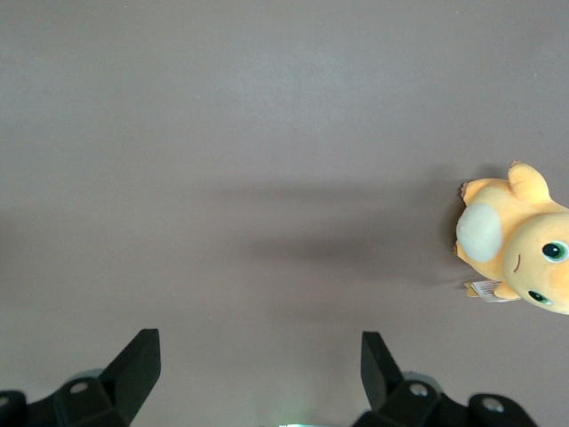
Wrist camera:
Where in the image do you see the plush toy, and how far from the camera (in mm)? (Use "not visible" if it's out of view.)
(516, 236), 491 mm
Estimate the distance that separates point (476, 189) and point (372, 356).
518 mm
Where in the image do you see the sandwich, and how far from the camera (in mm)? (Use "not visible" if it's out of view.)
not visible
